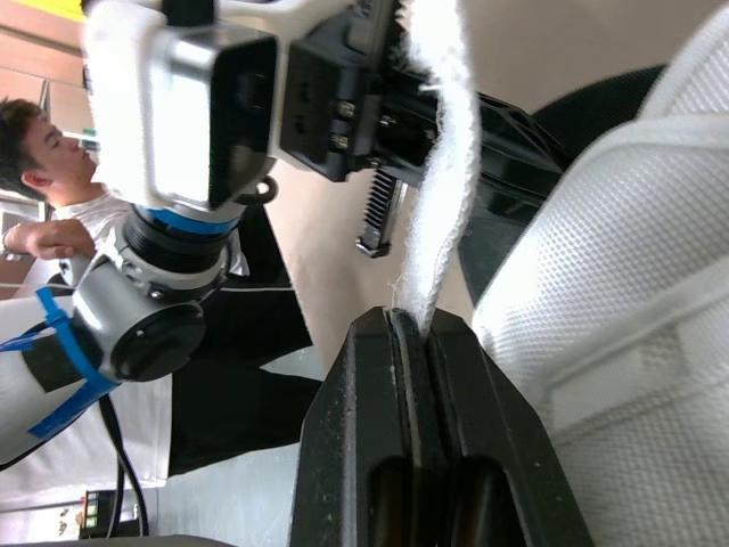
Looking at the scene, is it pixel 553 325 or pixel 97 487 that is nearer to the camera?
pixel 553 325

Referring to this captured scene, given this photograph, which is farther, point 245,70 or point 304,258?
point 304,258

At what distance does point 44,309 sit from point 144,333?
0.223ft

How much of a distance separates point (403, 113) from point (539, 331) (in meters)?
0.079

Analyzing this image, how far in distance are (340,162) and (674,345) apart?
99 mm

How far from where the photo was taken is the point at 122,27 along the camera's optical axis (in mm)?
95

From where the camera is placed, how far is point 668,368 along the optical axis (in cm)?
7.3

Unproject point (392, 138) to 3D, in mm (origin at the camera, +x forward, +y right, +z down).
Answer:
(144, 9, -45)

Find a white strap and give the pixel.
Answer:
(439,171)

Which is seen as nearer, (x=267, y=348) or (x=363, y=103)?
(x=363, y=103)

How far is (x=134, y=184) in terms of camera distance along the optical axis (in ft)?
0.362

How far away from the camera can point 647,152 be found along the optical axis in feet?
0.285

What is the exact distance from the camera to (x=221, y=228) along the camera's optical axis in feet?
0.757

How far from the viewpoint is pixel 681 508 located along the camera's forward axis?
66mm

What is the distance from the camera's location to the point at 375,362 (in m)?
0.067

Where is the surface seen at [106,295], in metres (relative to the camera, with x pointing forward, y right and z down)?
(0.244, -0.140, 0.009)

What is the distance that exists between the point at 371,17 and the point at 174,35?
5.7cm

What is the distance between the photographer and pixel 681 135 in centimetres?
8.3
